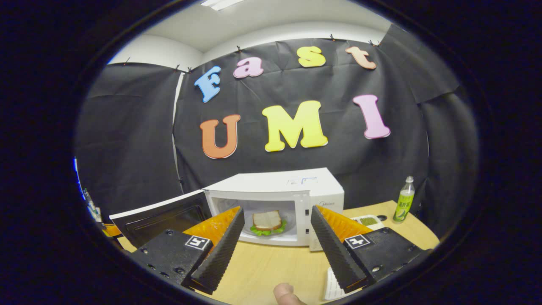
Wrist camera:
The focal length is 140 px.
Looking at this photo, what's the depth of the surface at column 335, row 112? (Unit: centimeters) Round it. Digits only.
66
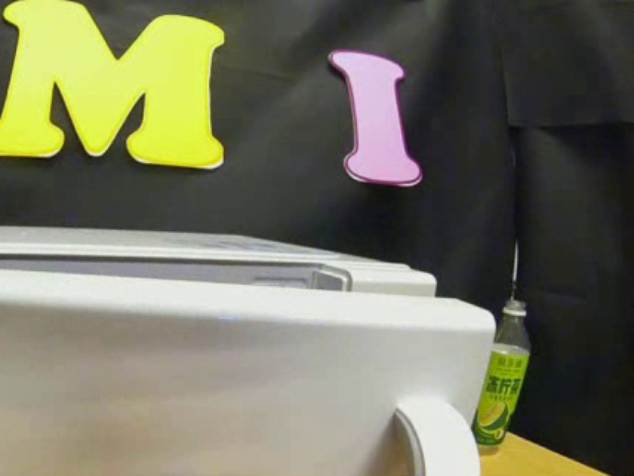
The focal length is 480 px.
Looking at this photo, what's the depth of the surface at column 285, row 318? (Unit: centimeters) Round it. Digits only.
14
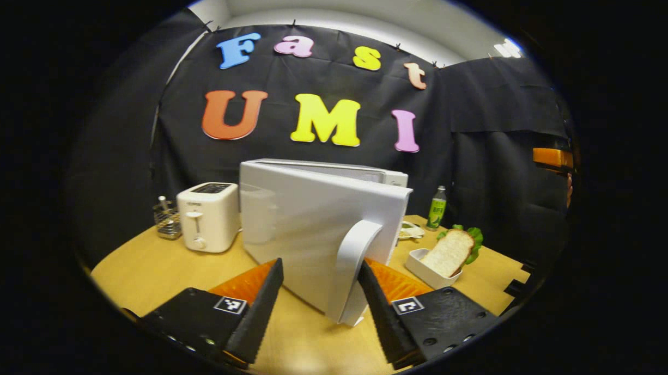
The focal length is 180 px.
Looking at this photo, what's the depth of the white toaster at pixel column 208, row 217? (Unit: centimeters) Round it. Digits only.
29
